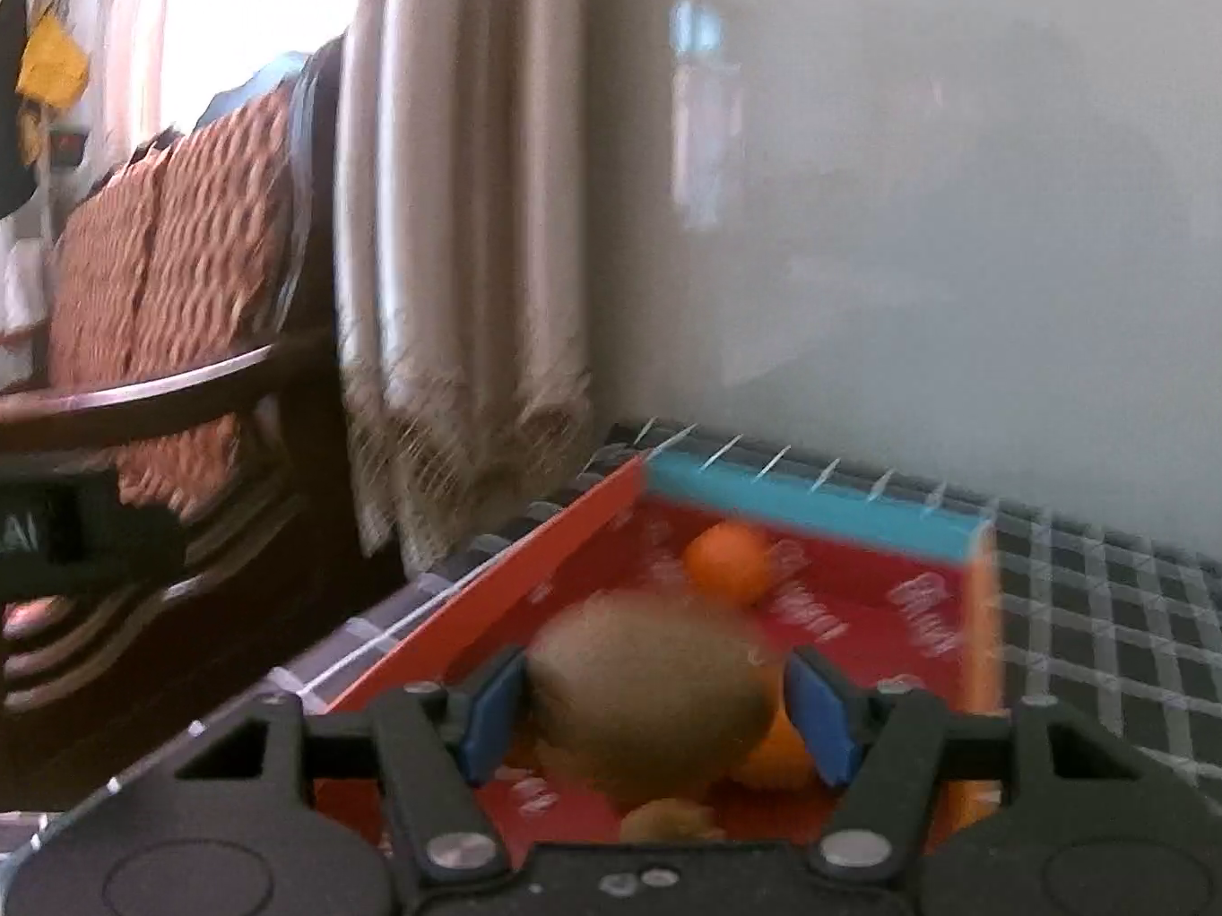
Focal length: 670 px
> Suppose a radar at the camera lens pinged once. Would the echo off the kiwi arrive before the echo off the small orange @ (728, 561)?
Yes
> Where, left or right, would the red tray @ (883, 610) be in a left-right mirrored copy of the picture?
Left
